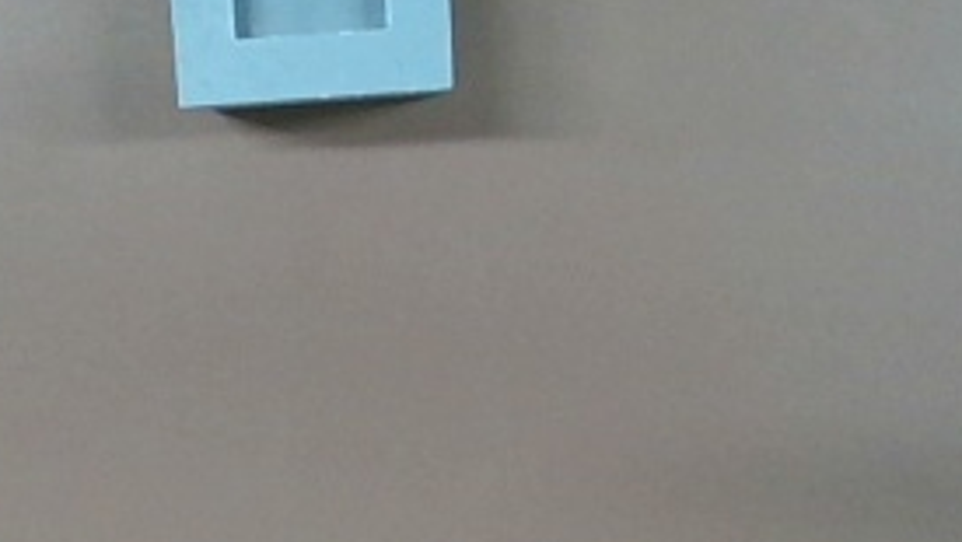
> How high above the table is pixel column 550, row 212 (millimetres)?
0
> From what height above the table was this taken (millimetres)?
530
